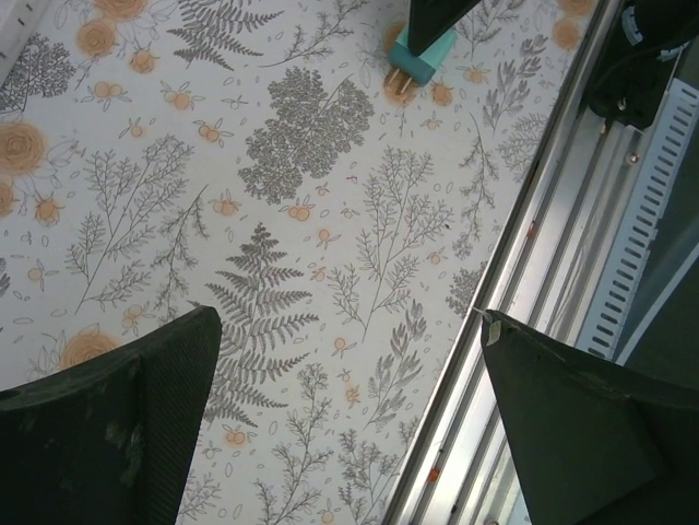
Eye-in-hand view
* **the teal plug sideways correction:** 0.058 metres to the right
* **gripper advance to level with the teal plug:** 0.271 metres
